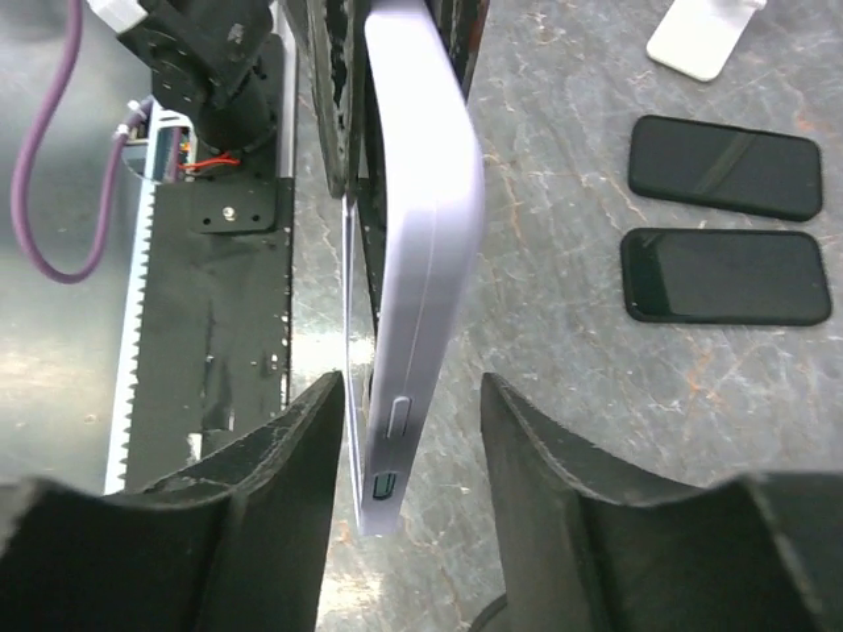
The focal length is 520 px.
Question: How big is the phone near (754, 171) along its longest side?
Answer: 5.9 inches

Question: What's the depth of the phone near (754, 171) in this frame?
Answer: 16.2 inches

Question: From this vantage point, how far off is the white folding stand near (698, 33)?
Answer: 18.0 inches

